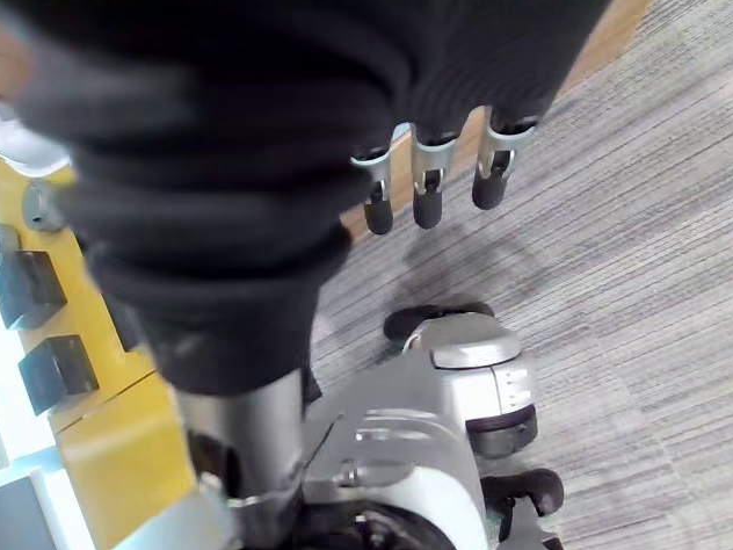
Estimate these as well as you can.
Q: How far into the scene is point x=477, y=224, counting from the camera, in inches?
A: 24.1 in
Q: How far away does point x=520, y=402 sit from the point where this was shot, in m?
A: 0.286 m
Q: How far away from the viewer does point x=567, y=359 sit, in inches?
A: 22.6 in
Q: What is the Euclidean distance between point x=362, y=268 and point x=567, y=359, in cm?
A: 35.7 cm
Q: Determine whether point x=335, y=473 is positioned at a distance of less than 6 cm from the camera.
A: no
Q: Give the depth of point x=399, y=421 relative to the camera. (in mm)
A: 183 mm
